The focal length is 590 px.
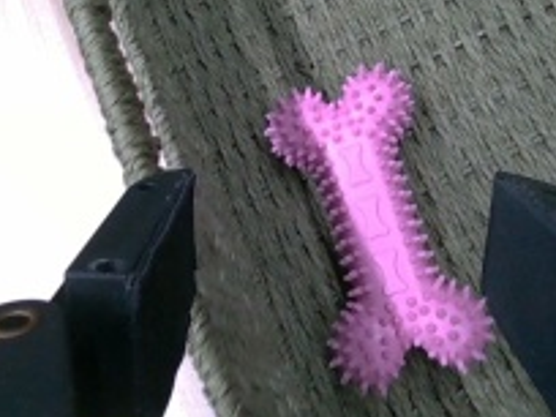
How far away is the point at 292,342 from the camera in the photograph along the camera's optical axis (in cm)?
24.0

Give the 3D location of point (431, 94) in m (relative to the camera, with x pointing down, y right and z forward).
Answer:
(-0.049, 0.065, 0.248)

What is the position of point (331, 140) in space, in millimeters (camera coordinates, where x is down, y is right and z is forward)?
(-26, 20, 223)

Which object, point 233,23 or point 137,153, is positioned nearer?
point 137,153

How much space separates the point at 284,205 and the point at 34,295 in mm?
119

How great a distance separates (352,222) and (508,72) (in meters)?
0.10

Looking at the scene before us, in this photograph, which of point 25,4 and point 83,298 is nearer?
point 83,298

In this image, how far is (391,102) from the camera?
0.722 ft

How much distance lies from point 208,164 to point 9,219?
9.8cm

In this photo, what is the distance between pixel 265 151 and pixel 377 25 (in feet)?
0.24

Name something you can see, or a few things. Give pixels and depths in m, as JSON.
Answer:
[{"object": "pink spiky bone toy", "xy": [380, 233], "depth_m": 0.213}]

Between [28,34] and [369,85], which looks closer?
[369,85]

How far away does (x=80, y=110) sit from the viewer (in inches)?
10.92

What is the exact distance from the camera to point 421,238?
0.21 metres

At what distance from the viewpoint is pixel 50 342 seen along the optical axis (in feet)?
0.21

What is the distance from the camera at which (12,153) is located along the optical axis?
279 mm

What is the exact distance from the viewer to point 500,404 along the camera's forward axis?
22.5 centimetres

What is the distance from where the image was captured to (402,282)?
21.0 centimetres
